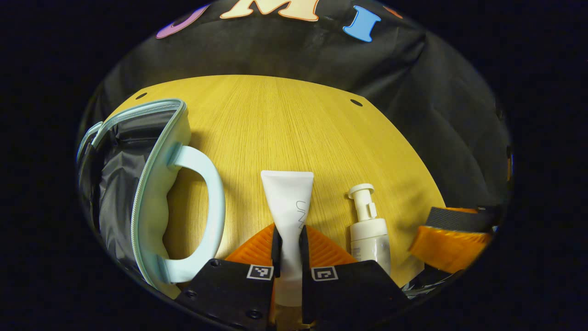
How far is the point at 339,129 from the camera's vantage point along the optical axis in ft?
1.073

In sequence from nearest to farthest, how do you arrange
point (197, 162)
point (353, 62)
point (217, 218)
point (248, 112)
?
point (217, 218)
point (197, 162)
point (248, 112)
point (353, 62)

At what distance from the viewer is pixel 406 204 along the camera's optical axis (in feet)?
0.749

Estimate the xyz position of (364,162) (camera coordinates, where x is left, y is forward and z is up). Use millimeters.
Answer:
(-144, 273, 12)

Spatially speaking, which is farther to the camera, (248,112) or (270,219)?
(248,112)

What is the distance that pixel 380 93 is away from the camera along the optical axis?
1.831ft

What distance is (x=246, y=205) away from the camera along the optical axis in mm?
167

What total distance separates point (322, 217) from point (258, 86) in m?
0.455

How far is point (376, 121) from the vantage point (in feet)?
1.442

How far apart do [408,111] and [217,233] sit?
95.2 cm

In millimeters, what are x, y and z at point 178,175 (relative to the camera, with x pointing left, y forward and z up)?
(166, 163, -12)

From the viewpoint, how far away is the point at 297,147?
252mm

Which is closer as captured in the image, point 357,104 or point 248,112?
point 248,112

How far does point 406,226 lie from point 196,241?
1.091 feet

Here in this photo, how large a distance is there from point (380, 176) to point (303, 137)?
0.178 meters

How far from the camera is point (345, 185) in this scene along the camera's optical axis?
0.732 ft

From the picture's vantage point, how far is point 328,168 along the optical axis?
0.787 feet

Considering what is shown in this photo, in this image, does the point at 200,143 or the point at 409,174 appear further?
the point at 409,174

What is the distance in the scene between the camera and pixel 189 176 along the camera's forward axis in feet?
0.551

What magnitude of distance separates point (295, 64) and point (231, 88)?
0.299 meters

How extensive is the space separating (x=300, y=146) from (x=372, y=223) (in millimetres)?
181

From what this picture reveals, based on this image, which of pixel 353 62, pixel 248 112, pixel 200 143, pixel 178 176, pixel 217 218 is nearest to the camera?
pixel 217 218

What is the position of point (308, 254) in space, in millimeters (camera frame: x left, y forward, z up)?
(-10, 88, -70)
